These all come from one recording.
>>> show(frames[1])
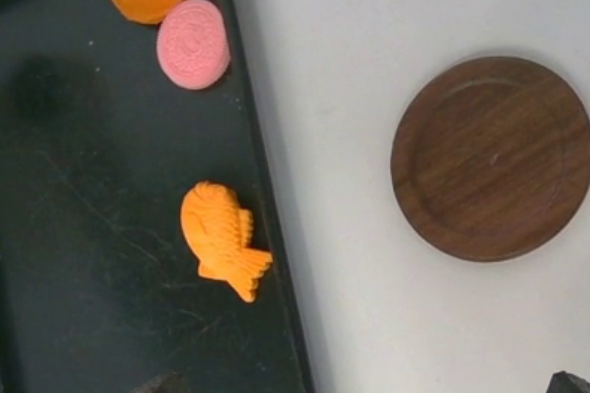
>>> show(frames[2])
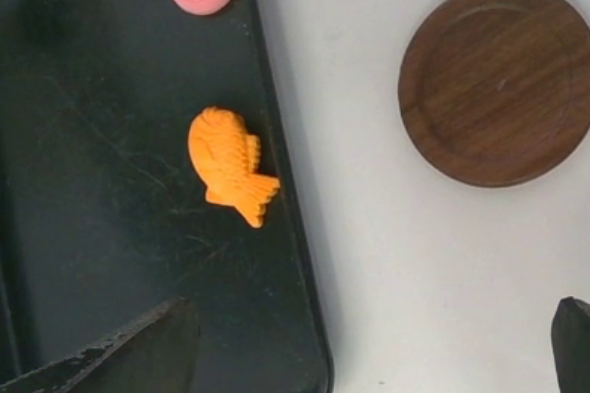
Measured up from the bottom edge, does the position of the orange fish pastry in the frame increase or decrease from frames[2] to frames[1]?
decrease

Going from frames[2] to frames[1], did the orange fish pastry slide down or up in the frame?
down

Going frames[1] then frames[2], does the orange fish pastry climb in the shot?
yes

